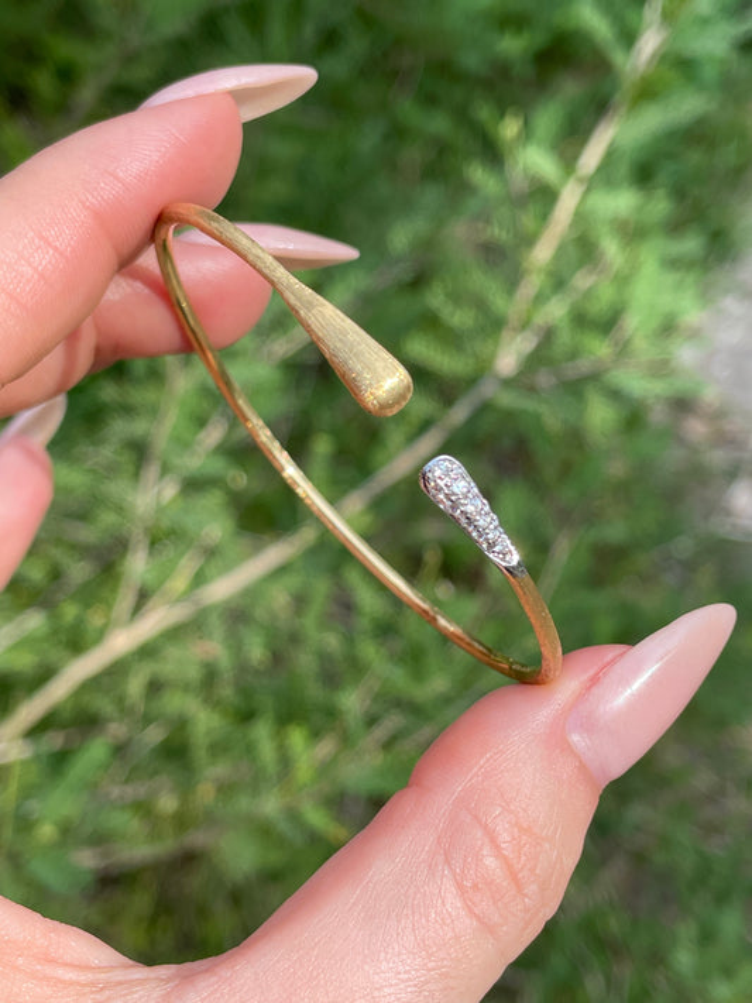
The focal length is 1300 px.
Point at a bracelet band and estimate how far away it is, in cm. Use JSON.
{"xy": [378, 398], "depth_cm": 12.0}
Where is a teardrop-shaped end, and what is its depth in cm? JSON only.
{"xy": [350, 351], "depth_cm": 12.1}
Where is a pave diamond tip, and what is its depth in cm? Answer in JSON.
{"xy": [469, 509], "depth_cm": 12.7}
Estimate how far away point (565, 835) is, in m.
0.129
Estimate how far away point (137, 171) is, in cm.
14.9
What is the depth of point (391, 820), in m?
0.127
